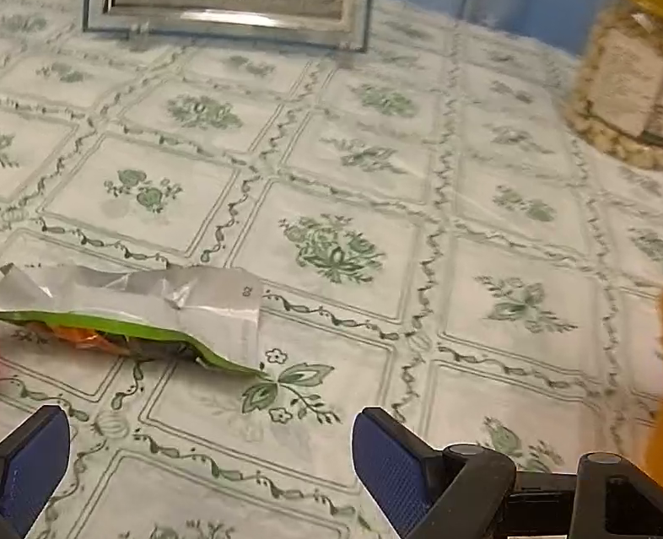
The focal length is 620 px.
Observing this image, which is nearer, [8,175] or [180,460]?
[180,460]

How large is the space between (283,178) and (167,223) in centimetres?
7.4

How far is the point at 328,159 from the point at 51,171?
0.158 metres

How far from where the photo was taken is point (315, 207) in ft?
1.077

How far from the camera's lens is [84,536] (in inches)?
7.09

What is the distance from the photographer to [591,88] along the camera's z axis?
45.2 cm

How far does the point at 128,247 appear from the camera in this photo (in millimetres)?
283

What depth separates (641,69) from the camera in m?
0.413

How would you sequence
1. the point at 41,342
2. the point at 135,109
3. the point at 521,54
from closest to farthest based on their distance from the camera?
the point at 41,342 < the point at 135,109 < the point at 521,54

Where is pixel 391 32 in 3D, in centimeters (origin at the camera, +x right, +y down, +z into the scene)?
(6.2, -21.6, 55.6)

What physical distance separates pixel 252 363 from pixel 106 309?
60 mm

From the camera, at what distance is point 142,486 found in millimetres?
199

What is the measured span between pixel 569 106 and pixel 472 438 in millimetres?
345

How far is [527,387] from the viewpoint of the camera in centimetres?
26.6

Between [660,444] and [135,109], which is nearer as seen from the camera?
[660,444]

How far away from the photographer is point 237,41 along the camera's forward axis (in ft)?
1.536

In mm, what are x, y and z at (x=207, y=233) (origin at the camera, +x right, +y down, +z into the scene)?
(-59, -17, 300)

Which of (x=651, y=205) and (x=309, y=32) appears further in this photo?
(x=309, y=32)

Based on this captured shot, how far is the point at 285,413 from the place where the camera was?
0.768ft

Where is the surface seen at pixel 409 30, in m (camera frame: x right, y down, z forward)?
(0.080, -0.224, 0.569)

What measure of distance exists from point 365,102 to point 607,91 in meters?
0.191

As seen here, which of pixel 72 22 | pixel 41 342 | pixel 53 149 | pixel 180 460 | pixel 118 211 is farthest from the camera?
pixel 72 22

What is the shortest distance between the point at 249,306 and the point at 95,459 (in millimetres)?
89
